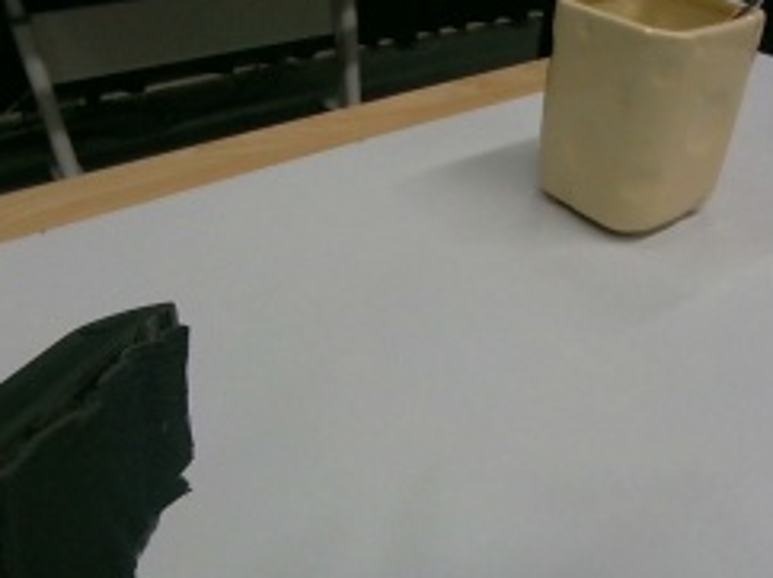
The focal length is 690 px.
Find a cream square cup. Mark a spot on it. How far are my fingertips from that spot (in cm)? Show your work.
Where the fingertips would meet: pixel (506, 352), depth ~ 11.2 cm
Cream square cup: pixel (653, 43), depth ~ 31.1 cm
Forward = object depth - fingertip depth = 31.1 - 11.2 = 19.9 cm
Right of the fingertips ~ 8.5 cm
Down from the fingertips ~ -12.8 cm
Total distance = sqrt(forward**2 + right**2 + down**2) = sqrt(19.9**2 + 8.5**2 + (-12.8)**2) = 25.1 cm
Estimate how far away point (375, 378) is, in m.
0.29
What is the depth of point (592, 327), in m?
0.32
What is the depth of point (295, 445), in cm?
25.9
